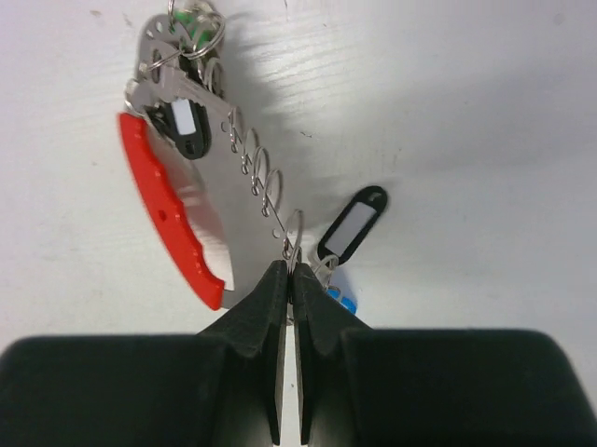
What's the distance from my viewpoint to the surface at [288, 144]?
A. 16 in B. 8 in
B.
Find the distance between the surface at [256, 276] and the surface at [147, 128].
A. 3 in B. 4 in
B.
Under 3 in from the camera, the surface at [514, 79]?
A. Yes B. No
B.
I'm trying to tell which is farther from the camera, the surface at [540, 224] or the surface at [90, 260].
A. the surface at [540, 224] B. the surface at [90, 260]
B.
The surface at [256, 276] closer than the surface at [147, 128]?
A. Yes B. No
B.
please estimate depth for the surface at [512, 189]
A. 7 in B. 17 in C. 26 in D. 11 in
A.
